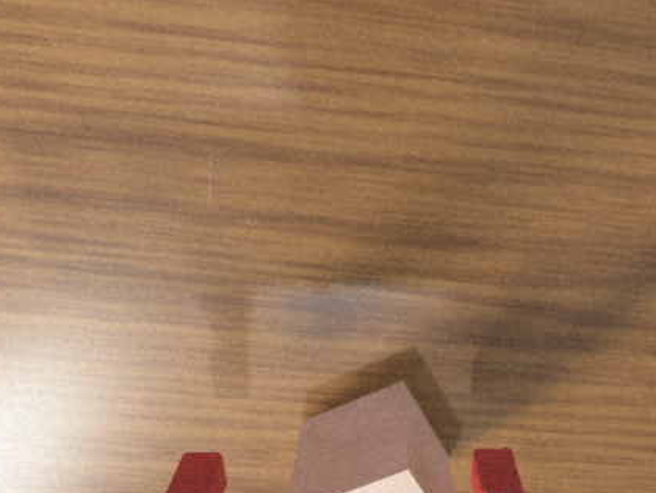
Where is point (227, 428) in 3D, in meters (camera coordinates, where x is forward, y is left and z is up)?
(0.173, 0.030, -0.055)

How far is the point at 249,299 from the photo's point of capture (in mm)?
154

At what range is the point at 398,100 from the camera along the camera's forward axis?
12.9cm

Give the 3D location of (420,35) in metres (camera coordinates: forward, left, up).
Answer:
(0.123, -0.020, 0.046)

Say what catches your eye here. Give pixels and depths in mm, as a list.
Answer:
- cube [374,490]: 133 mm

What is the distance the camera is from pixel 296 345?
159 mm

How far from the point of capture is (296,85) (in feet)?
0.426

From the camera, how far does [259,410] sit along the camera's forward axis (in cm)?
16.9

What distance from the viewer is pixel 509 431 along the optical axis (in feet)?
0.543

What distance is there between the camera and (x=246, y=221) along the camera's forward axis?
0.474ft

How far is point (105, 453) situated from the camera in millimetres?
181

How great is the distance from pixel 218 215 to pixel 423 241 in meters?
0.052
